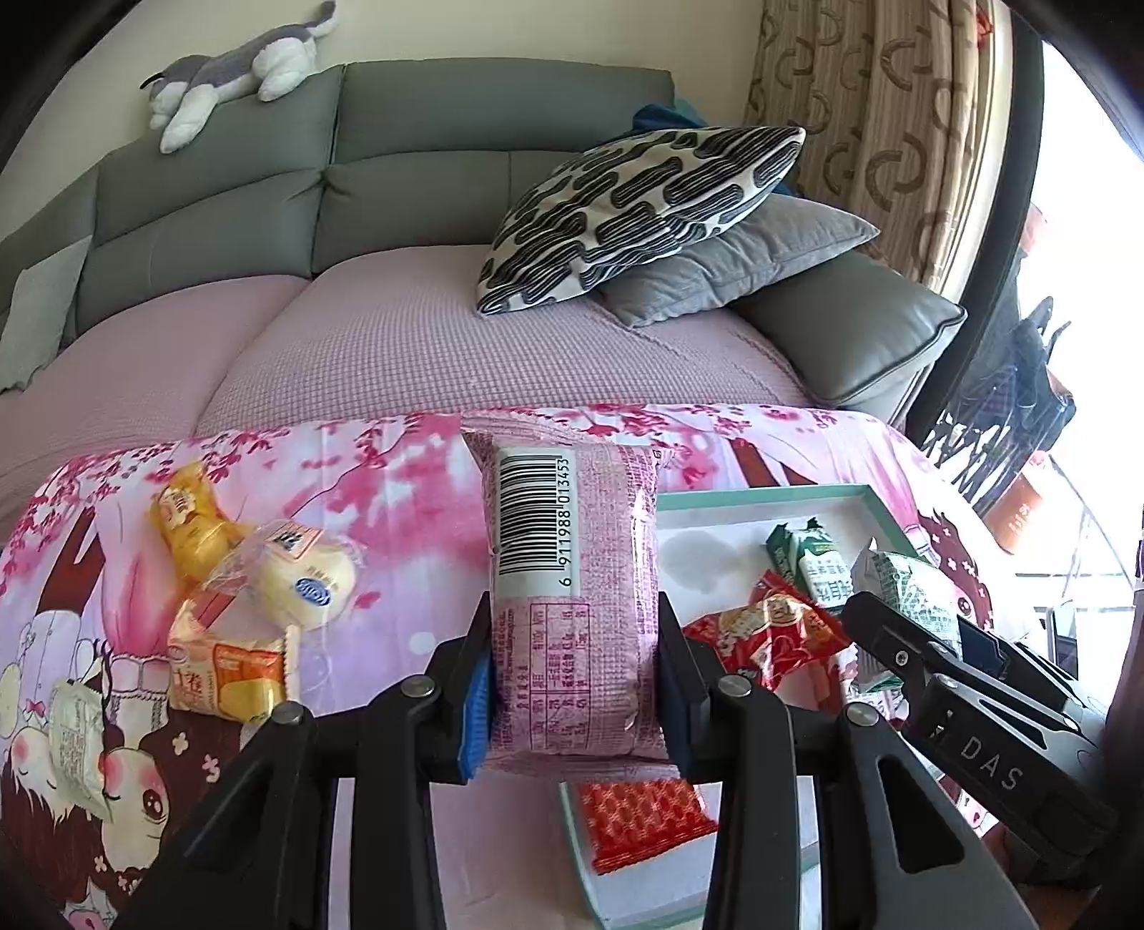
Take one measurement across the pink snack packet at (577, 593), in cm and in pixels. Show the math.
Real size ≈ 3.8 cm
Endpoints: (492, 593), (657, 593)
Apparent size = 657 − 492 = 165 px
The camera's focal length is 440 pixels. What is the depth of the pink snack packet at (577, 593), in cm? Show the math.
Distance from the camera = focal length × real size ÷ apparent size = 440 × 3.8 ÷ 165 = 10.1 cm
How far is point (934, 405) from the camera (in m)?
0.76
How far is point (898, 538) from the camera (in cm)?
28.0
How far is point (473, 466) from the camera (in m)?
0.31
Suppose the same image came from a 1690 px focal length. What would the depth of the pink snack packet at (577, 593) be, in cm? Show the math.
Distance from the camera = focal length × real size ÷ apparent size = 1690 × 3.8 ÷ 165 = 38.9 cm
